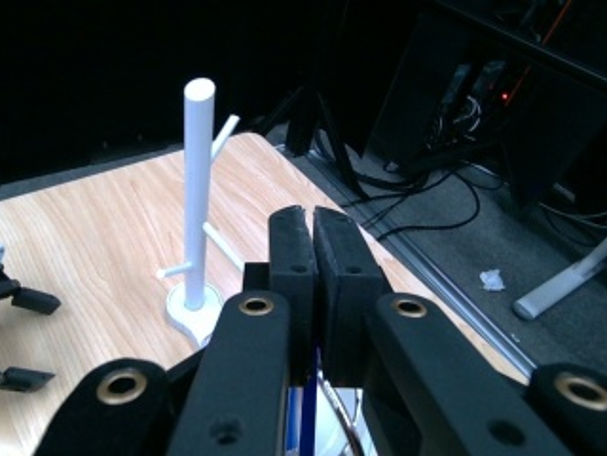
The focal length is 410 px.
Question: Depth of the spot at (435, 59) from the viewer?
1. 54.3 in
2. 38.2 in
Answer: 1.

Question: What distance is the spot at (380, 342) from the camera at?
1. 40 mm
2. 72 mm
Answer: 2.

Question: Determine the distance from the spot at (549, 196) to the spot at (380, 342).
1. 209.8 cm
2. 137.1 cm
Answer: 1.

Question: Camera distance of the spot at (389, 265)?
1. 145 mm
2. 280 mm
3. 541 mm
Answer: 3.

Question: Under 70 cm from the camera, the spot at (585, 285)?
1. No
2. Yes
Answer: 1.

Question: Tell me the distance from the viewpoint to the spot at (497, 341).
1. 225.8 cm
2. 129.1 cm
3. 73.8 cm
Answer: 2.

